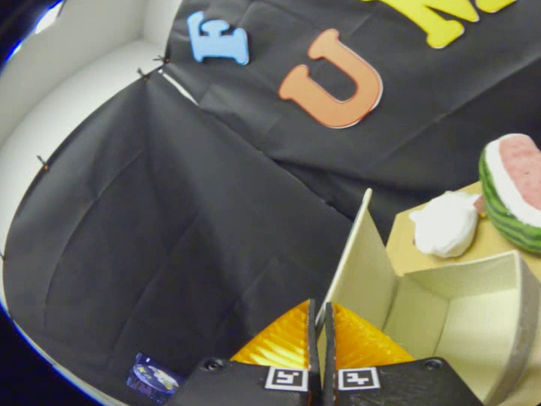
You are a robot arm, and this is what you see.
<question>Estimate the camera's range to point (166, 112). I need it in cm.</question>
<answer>99.5 cm</answer>
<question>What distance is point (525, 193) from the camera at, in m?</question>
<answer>0.215 m</answer>
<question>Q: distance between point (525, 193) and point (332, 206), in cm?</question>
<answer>80.7 cm</answer>
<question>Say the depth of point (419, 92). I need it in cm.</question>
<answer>49.5 cm</answer>
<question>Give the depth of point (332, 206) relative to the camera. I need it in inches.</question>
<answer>39.9 in</answer>
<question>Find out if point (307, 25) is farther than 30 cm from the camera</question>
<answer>yes</answer>
